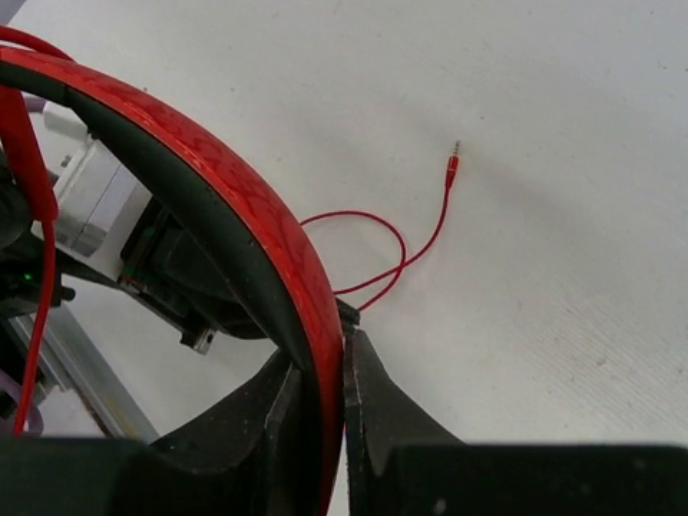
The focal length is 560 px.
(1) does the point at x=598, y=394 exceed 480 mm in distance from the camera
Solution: no
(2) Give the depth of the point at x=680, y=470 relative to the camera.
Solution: 33 mm
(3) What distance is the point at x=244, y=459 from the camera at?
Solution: 64 mm
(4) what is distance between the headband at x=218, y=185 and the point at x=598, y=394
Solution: 337 mm
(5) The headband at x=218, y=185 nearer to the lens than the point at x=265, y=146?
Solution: yes
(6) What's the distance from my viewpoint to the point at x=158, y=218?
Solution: 285 mm
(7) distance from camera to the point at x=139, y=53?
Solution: 601 mm
